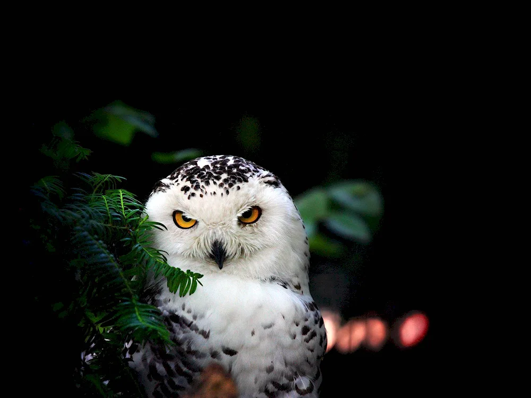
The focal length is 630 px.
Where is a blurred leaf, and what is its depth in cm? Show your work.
Position in the image: (122, 123)
Opposite edges: (88, 119), (154, 125)
Span in the image = sqrt((154 - 88)^2 + (125 - 119)^2) = 66 px
Actual span ≈ 7.5 cm
Depth = focal length * actual span / span in the image = 630 * 7.5 / 66 = 71.6 cm
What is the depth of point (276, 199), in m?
0.634
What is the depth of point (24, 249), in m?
0.502
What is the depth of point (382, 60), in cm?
101.7
